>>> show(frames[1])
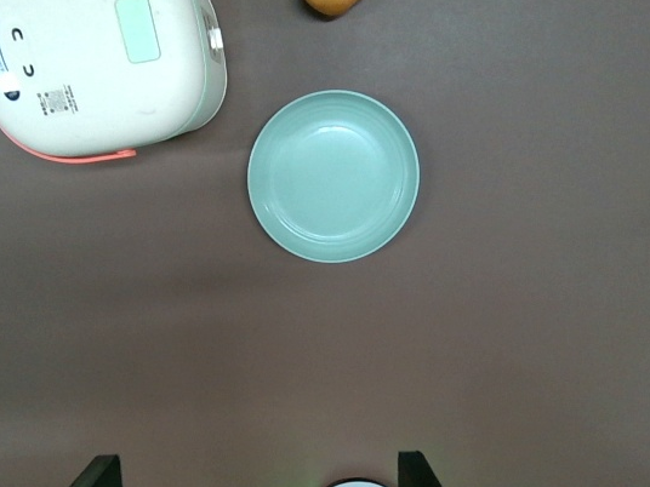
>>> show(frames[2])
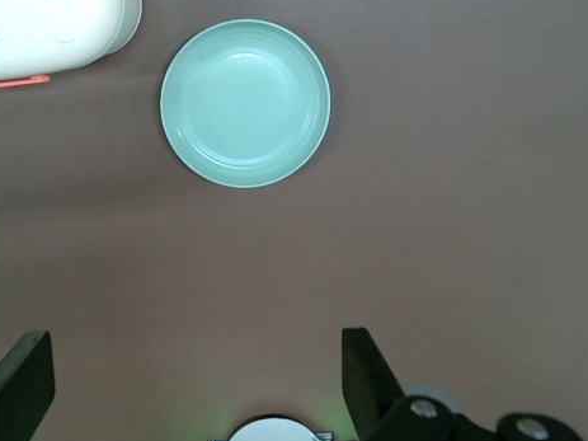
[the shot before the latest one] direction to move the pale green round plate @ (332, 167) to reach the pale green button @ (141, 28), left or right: left
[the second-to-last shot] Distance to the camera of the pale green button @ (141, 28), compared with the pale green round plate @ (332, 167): closer.
